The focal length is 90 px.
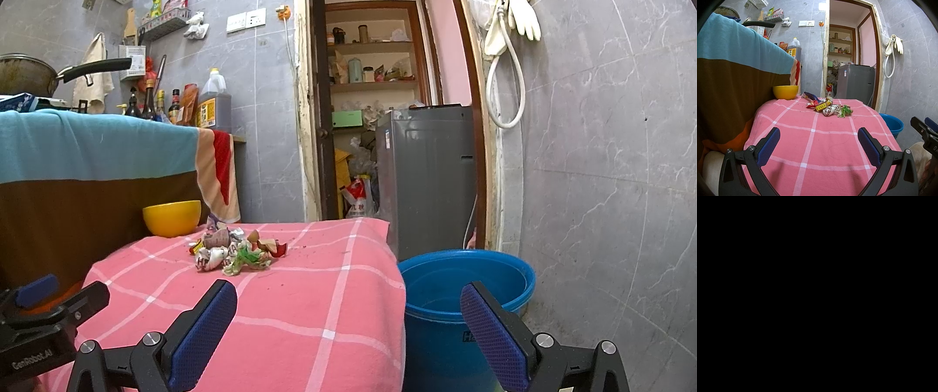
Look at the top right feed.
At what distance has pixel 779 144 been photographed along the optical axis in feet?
0.527

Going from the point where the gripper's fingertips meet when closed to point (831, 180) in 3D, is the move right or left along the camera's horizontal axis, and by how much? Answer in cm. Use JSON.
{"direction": "right", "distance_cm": 2.0}

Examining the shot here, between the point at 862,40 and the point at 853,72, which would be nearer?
the point at 853,72

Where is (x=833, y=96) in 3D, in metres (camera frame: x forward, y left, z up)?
(1.933, -0.337, 0.110)

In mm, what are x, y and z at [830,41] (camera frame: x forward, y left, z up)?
(1959, -322, 1504)

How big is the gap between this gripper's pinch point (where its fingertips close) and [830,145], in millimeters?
74

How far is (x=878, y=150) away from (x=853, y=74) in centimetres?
135.0

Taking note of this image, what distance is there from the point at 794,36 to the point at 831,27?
5.453ft

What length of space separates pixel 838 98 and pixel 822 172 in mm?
1637

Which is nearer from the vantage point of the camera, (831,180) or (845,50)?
(831,180)

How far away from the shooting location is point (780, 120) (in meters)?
0.238

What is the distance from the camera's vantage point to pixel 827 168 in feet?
0.381

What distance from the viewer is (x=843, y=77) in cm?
144.5

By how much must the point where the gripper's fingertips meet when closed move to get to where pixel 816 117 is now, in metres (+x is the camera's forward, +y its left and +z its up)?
(0.141, 0.003, -0.013)

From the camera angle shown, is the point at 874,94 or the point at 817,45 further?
the point at 874,94

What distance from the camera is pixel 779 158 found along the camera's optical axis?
0.126 metres

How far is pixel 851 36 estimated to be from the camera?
1.842 m

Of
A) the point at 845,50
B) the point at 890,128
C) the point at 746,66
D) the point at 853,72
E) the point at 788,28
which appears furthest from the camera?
the point at 845,50

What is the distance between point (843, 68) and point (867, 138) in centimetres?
151.7

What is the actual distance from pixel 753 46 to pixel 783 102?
24.6 cm

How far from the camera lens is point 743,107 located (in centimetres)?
19.6

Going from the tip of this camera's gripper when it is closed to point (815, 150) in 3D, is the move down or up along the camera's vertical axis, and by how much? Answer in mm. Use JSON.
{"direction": "down", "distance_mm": 57}

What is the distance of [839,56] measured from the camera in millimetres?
2063

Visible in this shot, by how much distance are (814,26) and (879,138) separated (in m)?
1.089

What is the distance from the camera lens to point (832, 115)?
297 mm

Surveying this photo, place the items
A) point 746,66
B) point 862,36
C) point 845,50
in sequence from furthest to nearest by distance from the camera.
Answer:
point 845,50, point 862,36, point 746,66

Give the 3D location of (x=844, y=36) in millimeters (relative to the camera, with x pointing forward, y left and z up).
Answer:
(1918, -688, 1705)
